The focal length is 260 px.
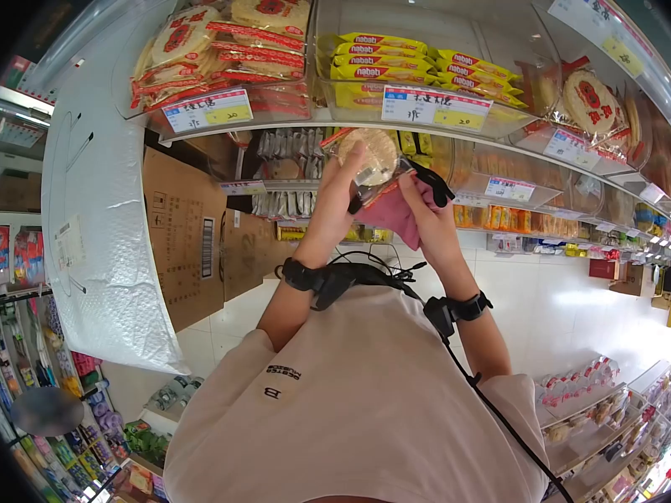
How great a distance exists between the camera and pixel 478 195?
1.563ft

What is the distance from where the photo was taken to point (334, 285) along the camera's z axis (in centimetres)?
35.3

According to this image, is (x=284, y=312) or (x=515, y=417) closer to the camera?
(x=515, y=417)

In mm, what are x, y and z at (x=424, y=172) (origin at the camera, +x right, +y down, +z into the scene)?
(117, -107, 318)

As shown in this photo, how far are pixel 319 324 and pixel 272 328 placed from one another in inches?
2.90

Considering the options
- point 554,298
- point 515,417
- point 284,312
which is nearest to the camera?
point 515,417

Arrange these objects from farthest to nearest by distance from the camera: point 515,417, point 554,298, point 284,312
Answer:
point 554,298 > point 284,312 > point 515,417

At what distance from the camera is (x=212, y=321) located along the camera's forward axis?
1.635 meters

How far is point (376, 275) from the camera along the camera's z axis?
0.589 m

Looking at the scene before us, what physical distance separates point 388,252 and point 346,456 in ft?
4.644

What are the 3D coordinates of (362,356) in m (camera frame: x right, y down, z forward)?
(0.034, 0.134, 0.309)

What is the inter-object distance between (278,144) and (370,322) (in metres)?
0.589

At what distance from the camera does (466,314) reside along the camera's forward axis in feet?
1.117

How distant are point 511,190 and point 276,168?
0.605 meters

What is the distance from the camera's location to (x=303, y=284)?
0.350 meters

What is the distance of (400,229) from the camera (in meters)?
0.360

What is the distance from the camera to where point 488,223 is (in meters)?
0.765

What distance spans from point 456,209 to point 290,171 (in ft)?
1.823

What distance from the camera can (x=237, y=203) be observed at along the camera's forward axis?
0.672 m

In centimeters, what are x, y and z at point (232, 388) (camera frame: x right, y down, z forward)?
(-11.4, 14.7, 23.4)

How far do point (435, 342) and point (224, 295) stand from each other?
51.6 cm

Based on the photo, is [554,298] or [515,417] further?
[554,298]
